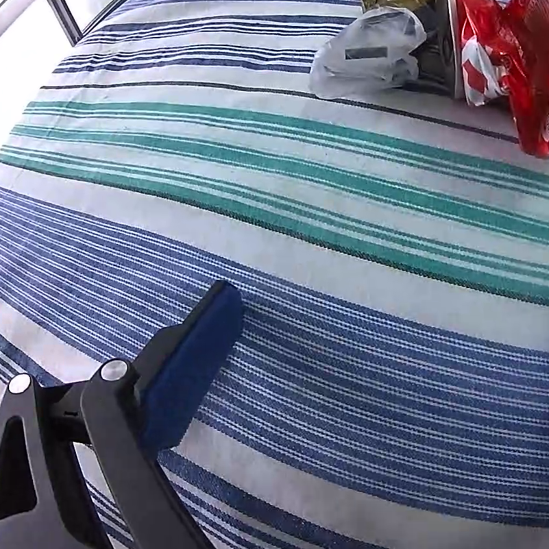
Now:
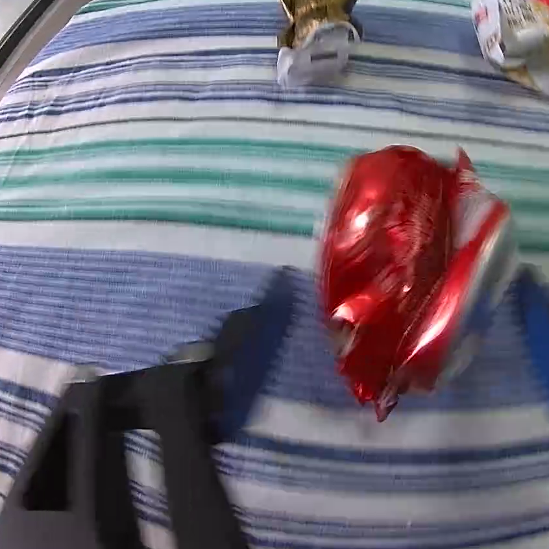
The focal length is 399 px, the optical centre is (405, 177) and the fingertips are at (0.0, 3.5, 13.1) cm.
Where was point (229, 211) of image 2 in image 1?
[266, 202]
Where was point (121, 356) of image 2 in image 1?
[105, 344]
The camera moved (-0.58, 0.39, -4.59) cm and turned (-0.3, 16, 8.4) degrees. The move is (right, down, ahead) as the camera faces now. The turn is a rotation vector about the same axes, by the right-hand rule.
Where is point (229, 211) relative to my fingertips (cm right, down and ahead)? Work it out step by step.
In image 1: (266, 202)
Lens distortion: noticeable, but triangulation still works here
Corrected for the turn = (266, 202) rotated by (0.3, -16, -8.4) degrees = (130, 236)
Shift in x = 130 - 229 = -99 px
Pixels from centre = 130 - 405 = -275 px
Depth = (focal length * move right - pixels from centre * move ahead) / shift = (399 * (-0.58) - (-275) * (-4.59)) / (-99) = (-231.42 - 1262.25) / (-99) = -1493.67 / (-99) = 15.1 cm
Right of the camera ≈ -7.2 cm
Down from the camera ≈ 1.4 cm
Offset = (right, down, depth) - fingertips = (-7.2, 1.4, 15.1) - (0.0, 3.5, 13.1) = (-7.2, -2.1, 2.0) cm
Between the fingers? no
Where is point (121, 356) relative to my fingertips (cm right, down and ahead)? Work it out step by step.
In image 1: (105, 344)
Lens distortion: noticeable, but triangulation still works here
Corrected for the turn = (105, 344) rotated by (0.3, -16, -8.4) degrees = (-79, 457)
Shift in x = -79 - 121 = -200 px
Pixels from centre = -79 - 405 = -484 px
Depth = (focal length * move right - pixels from centre * move ahead) / shift = (399 * (-0.58) - (-484) * (-4.59)) / (-200) = (-231.42 - 2221.56) / (-200) = -2452.98 / (-200) = 12.3 cm
Right of the camera ≈ -12.0 cm
Down from the camera ≈ 7.6 cm
Offset = (right, down, depth) - fingertips = (-12.0, 7.6, 12.3) - (0.0, 3.5, 13.1) = (-12.0, 4.1, -0.8) cm
Between the fingers? no
